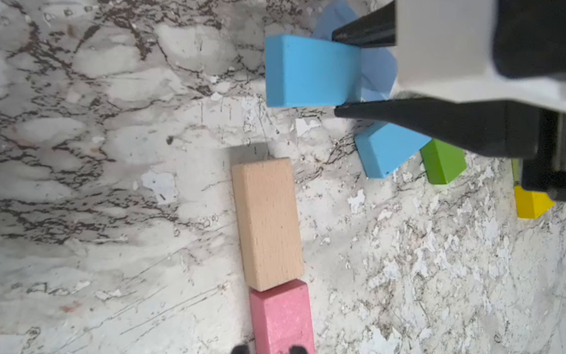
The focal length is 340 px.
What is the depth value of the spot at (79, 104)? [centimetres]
Approximately 13.9 cm.

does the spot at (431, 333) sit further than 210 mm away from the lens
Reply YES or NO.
YES

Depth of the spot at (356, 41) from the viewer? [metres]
0.170 m.

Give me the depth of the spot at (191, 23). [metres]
Estimated at 0.166 m.

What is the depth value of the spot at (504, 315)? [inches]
Maybe 12.9 in.

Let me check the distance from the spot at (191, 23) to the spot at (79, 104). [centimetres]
Close to 6.5 cm.

